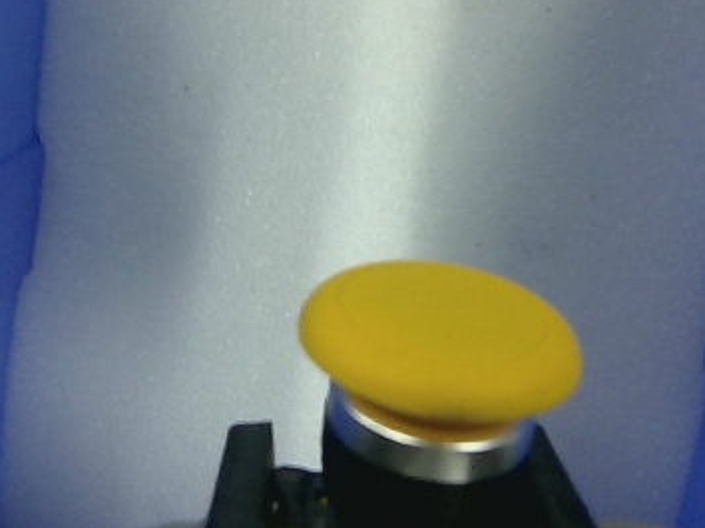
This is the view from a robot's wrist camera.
In the real world, how wide is the yellow-capped button near column 447, row 351? Reply in plain English. -> About 0.042 metres across.
